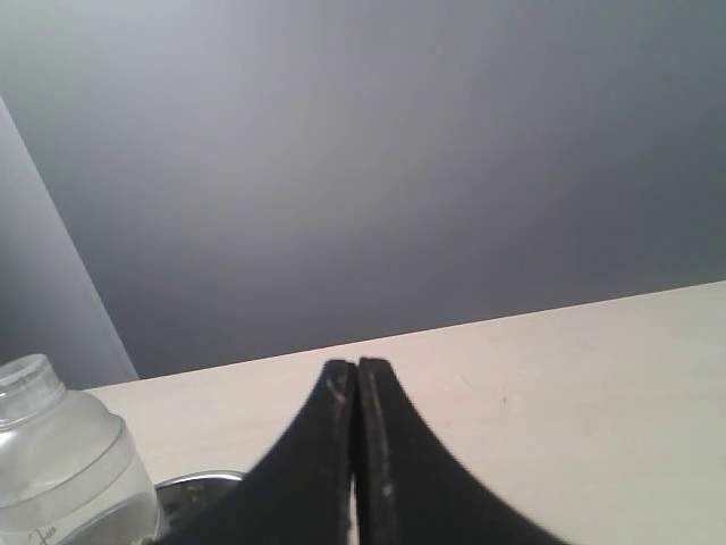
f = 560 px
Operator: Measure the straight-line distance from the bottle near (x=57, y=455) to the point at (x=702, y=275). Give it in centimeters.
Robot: About 72.6 cm apart.
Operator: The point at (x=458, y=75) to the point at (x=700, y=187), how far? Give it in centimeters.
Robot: It comes to 31.5 cm.
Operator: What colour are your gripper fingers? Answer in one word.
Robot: Black
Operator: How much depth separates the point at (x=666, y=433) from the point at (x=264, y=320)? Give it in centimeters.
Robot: Depth difference is 49.6 cm.
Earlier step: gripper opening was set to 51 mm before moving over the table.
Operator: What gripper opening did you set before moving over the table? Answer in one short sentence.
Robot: I set the gripper opening to 51 mm.
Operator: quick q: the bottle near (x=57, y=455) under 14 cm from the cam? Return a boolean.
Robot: false
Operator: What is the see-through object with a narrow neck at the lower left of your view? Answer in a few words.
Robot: A clear bottle or jar
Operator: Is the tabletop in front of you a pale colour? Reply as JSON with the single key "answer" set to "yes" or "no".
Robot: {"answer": "yes"}
